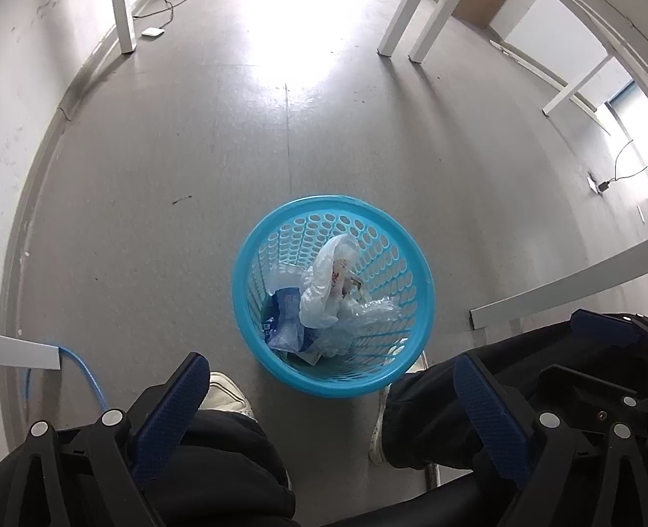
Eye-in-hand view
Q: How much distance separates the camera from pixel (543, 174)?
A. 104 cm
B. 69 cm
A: A.
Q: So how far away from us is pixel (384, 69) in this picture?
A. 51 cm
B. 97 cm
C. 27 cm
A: B.
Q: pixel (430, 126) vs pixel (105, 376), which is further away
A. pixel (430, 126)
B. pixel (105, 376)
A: A.
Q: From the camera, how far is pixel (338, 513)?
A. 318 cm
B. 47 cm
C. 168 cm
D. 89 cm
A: B.
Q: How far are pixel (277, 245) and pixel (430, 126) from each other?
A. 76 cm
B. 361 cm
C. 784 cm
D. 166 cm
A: A.
